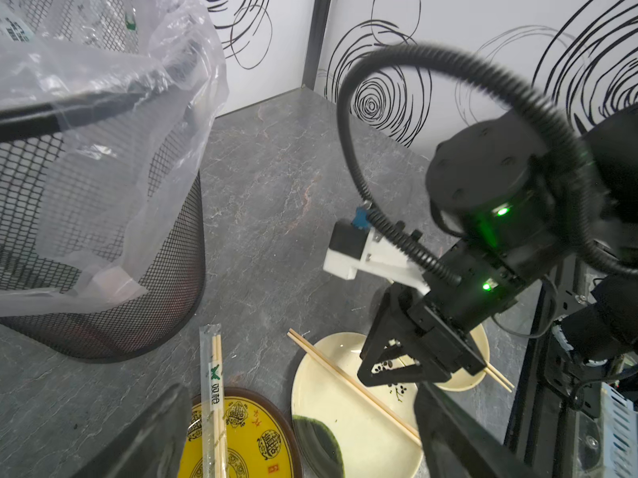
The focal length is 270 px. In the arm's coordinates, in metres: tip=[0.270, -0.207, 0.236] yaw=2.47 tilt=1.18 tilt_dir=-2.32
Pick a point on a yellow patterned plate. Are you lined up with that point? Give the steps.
Yellow patterned plate: at (264, 455)
Going straight down, the gripper lands at: (261, 451)
Gap right in the picture ≈ 0.003 m
Gap up in the picture ≈ -0.003 m
Picture right, in the arm's axes = (cos(yaw), sin(yaw)) = (cos(2.47), sin(2.47)) = (-0.783, 0.622)
Picture up, in the arm's axes = (-sin(yaw), cos(yaw)) = (-0.622, -0.783)
Move = gap right × picture right + gap up × picture up = 0.003 × (-0.783, 0.622) + (-0.003) × (-0.622, -0.783) = (0.000, 0.004) m
New position = tip + move = (0.270, -0.207) + (0.000, 0.004) = (0.270, -0.203) m
Distance to move = √(0.000² + 0.004²) = 0.004 m
Lined up (within 0.02 m)? 0.004 < 0.02, so yes
